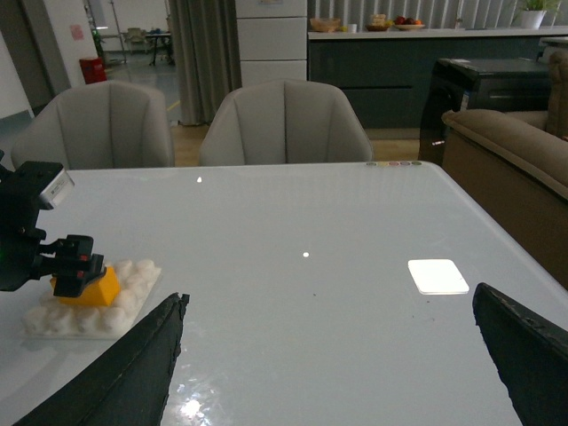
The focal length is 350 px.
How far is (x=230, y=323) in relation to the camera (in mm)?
441

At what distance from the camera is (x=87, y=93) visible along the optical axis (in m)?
1.003

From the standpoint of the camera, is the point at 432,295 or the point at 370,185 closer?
the point at 432,295

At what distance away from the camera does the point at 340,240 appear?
0.600 m

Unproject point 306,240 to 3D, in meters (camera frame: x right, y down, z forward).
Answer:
(0.037, 0.040, 0.602)

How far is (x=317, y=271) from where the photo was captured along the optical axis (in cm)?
53.0

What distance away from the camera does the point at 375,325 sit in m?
0.435

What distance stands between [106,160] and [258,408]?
0.933m

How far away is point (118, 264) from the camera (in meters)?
0.497

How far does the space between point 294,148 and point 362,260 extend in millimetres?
571

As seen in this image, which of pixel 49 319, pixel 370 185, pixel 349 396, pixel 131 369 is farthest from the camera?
pixel 370 185

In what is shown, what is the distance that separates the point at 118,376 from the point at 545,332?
0.293ft

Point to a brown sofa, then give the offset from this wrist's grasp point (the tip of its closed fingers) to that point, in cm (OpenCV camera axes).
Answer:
[516, 151], offset (79.9, -25.3, 112.2)

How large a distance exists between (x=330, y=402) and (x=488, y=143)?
134.6 cm

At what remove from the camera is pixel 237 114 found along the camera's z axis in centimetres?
99.4

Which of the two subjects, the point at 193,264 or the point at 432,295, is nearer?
the point at 432,295

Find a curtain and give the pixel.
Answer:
(203,54)

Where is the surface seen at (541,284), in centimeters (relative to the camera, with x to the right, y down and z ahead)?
(36.4, 9.5, 49.6)

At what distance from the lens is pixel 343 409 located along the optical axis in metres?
0.343
